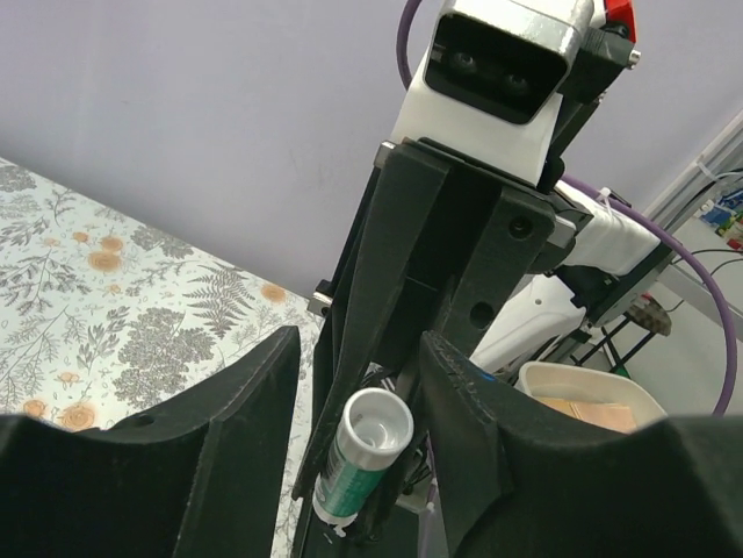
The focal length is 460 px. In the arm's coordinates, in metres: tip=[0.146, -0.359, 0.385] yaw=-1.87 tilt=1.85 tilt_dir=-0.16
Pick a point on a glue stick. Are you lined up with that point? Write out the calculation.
Glue stick: pixel (375, 429)
Spot straight below the gripper: (346, 357)
Error right in the picture ≈ 0.008 m
Error up in the picture ≈ -0.031 m
Picture right, in the arm's axes = (cos(yaw), sin(yaw)) = (cos(-1.87), sin(-1.87)) = (-0.295, -0.956)
Picture up, in the arm's axes = (-sin(yaw), cos(yaw)) = (0.956, -0.295)
Move = error right × picture right + error up × picture up = 0.008 × (-0.295, -0.956) + (-0.031) × (0.956, -0.295) = (-0.032, 0.001) m
Target = tip + move = (0.146, -0.359) + (-0.032, 0.001) = (0.114, -0.358) m
Distance to move = √((-0.032)² + 0.001²) = 0.032 m
Lined up (within 0.02 m)? 0.032 ≥ 0.02, so no
